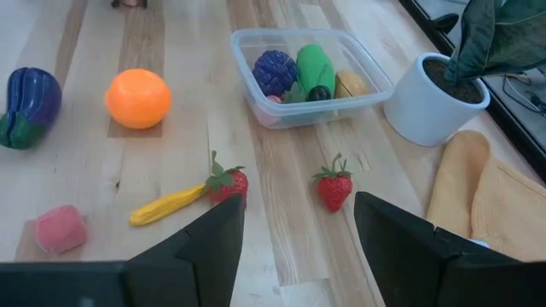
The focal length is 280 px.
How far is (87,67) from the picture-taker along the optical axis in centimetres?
28.7

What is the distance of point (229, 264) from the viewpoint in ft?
0.270

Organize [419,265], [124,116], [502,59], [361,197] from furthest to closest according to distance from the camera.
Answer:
[502,59]
[124,116]
[361,197]
[419,265]

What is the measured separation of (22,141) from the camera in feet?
0.682

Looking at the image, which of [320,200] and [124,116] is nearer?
[124,116]

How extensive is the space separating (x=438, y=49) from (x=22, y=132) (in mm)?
631

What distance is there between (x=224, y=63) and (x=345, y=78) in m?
0.150

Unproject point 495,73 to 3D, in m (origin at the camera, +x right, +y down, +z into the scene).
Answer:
(0.233, -0.085, 0.290)

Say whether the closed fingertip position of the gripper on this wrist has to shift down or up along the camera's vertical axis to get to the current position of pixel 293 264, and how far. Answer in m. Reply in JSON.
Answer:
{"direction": "down", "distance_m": 0.072}

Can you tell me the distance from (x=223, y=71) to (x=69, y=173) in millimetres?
195

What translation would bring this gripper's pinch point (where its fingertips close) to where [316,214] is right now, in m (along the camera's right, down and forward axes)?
(0.029, 0.038, 0.151)

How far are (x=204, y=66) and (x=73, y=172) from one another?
181 millimetres

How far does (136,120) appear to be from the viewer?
0.242m

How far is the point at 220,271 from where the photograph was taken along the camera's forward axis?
74 mm

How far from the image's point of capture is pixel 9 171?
0.211m

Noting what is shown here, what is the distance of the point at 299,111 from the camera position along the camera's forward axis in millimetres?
262

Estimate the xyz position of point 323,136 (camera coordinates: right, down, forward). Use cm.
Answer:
(5.7, -2.1, 32.1)

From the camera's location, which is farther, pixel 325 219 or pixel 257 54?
pixel 257 54

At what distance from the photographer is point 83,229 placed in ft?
0.625

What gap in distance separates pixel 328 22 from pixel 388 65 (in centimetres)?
12.8

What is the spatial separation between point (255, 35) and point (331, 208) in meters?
0.204

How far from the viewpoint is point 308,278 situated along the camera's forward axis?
0.738ft

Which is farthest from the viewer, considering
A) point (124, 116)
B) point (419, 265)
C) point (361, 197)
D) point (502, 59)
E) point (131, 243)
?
point (502, 59)

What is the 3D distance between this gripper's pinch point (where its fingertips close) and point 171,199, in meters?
0.147

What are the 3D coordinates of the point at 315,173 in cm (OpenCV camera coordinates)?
(4.2, 2.0, 28.7)

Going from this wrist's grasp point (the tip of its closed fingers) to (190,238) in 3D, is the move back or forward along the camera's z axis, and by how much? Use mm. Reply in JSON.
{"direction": "back", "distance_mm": 41}

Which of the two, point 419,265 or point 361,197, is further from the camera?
point 361,197
